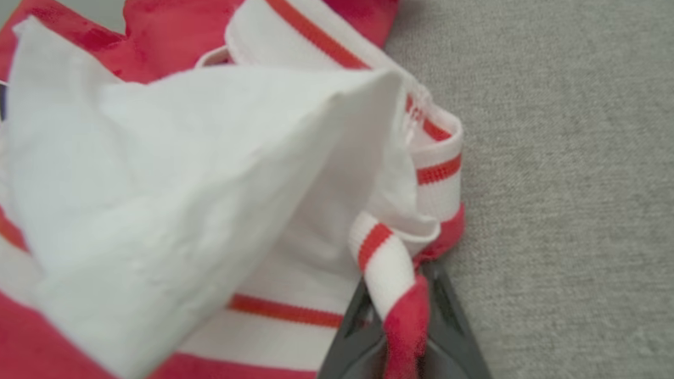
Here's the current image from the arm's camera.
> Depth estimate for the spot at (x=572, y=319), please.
It's about 7.7 cm away.
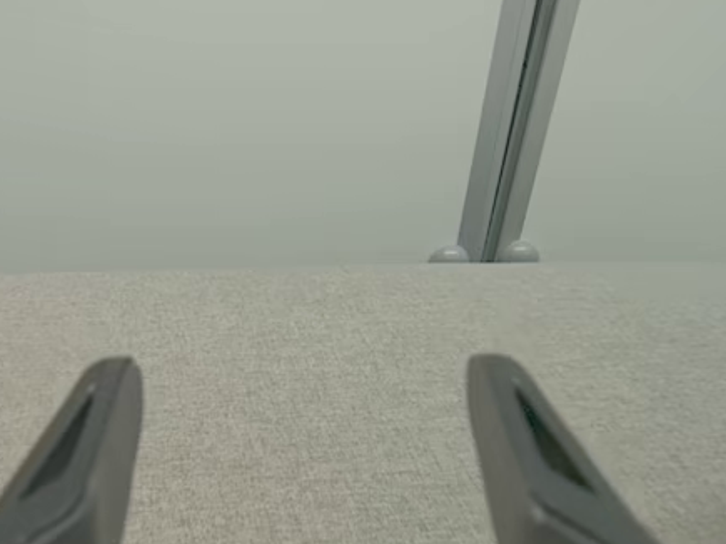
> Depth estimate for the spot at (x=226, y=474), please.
It's about 26.6 cm away.
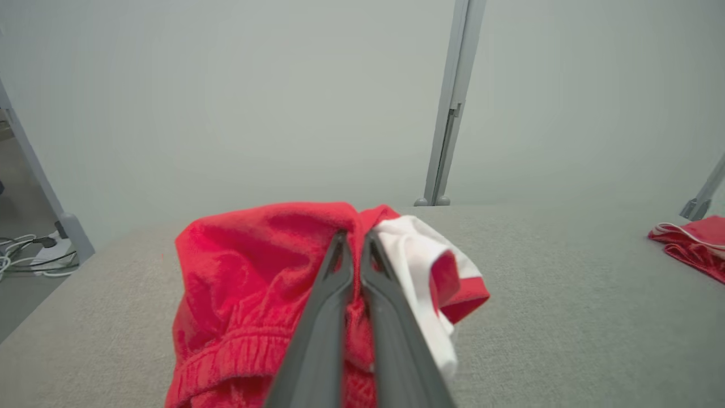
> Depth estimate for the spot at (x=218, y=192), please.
It's about 72.7 cm away.
